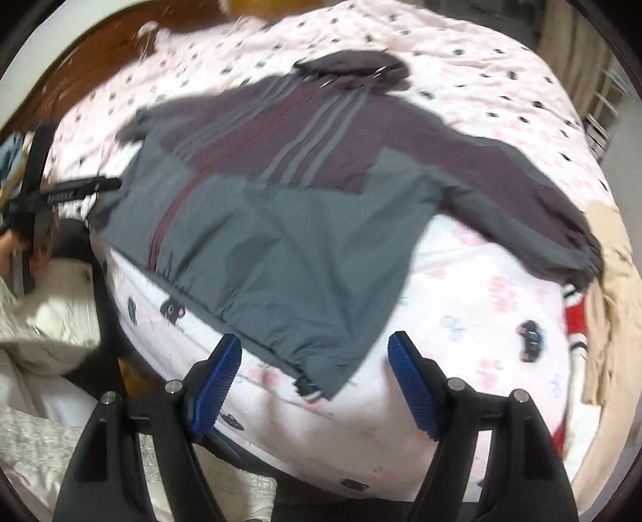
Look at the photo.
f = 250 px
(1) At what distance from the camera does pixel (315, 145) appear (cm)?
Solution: 22.7
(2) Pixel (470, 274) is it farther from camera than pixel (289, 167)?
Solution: No
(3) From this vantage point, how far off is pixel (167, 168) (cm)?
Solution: 23.1
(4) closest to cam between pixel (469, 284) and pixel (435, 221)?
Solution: pixel (469, 284)
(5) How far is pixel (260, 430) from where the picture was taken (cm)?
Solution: 17.8
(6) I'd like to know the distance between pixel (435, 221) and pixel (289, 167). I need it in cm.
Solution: 13.6
